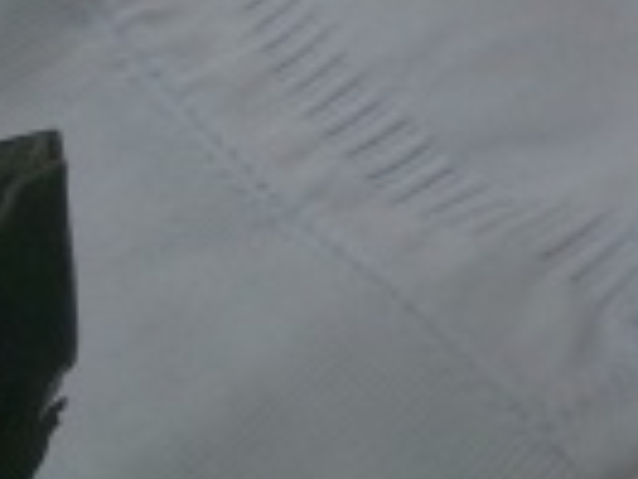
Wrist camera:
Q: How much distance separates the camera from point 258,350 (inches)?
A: about 6.6 in
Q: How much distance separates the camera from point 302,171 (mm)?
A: about 189 mm
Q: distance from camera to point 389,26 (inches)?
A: about 8.2 in
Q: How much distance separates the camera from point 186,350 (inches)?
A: about 6.7 in
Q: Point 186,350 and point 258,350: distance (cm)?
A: about 1.2 cm
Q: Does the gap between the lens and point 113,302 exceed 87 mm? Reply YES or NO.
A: YES
